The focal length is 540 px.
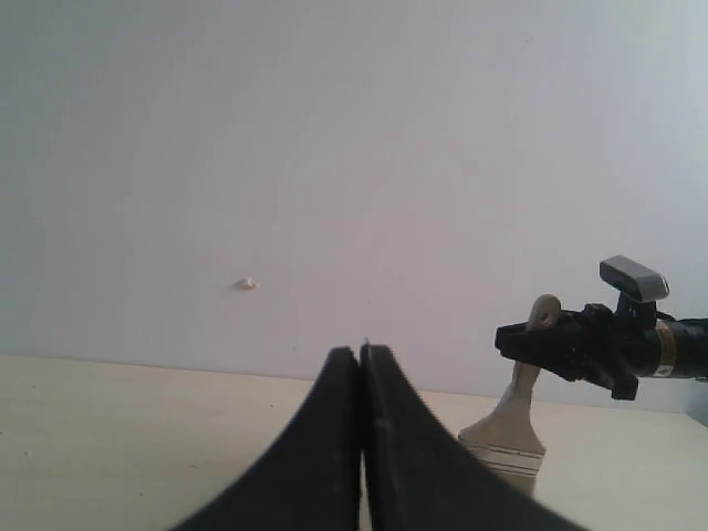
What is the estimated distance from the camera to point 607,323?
430 millimetres

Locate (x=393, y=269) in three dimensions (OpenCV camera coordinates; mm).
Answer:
(56, 39, 740)

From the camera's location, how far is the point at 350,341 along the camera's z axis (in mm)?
758

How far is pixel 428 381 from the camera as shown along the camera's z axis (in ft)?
2.670

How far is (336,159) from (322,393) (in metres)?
0.591

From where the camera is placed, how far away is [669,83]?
764mm

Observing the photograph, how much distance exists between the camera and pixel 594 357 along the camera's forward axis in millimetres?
419

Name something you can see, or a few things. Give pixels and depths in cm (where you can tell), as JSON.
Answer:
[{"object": "pale wall", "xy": [331, 134], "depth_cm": 65.9}, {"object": "brush", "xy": [509, 426]}]

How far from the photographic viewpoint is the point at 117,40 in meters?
0.569

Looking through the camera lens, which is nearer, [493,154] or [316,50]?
[316,50]

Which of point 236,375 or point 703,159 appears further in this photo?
point 703,159

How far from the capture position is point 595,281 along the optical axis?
84.1 centimetres

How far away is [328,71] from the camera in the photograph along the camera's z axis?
2.077ft

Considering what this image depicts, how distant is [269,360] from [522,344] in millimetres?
401

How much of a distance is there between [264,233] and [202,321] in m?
0.137

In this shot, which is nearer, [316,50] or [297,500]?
[297,500]

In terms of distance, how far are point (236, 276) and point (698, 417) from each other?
3.023ft

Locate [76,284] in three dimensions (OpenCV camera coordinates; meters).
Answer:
(-0.318, 0.051, 0.635)
